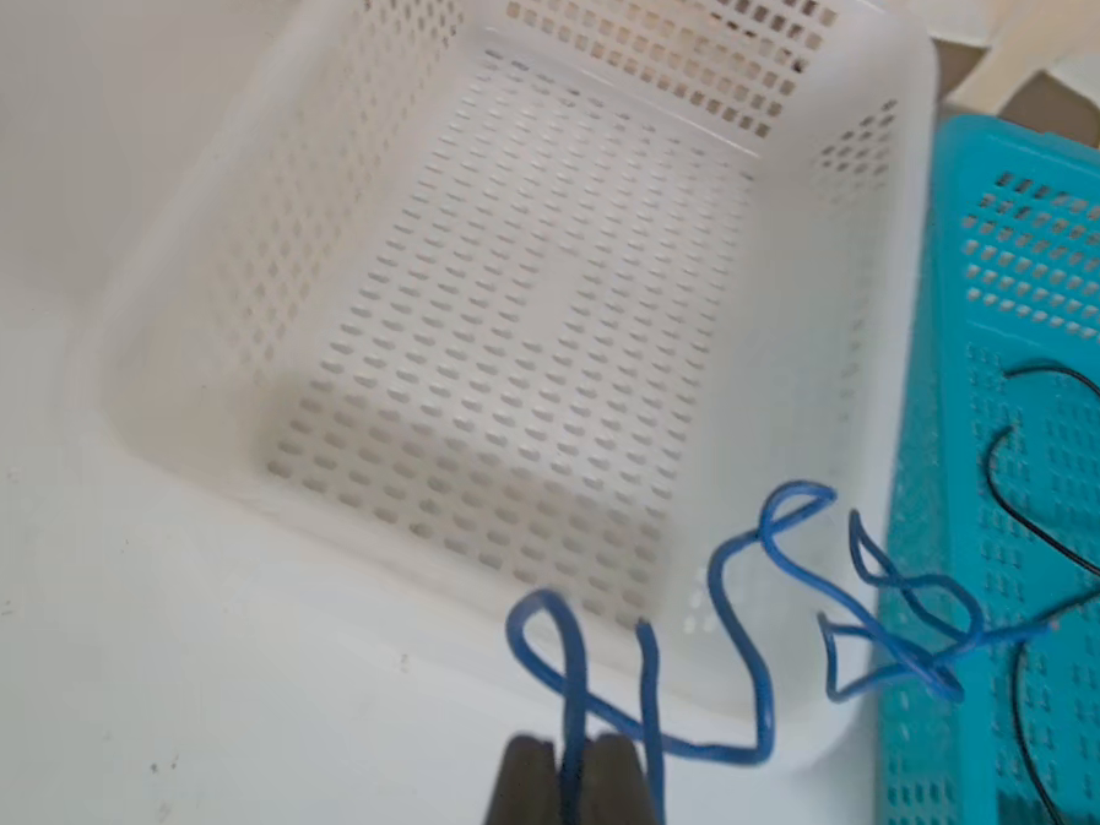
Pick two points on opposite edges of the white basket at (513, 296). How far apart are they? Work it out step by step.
Real size ~ 26.6 cm
Edge pixels: (258, 69), (890, 458)
Apparent size = sqrt((890 - 258)**2 + (458 - 69)**2) = 742 px
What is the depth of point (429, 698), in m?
0.322
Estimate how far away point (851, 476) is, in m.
0.294
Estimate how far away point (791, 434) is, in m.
0.339
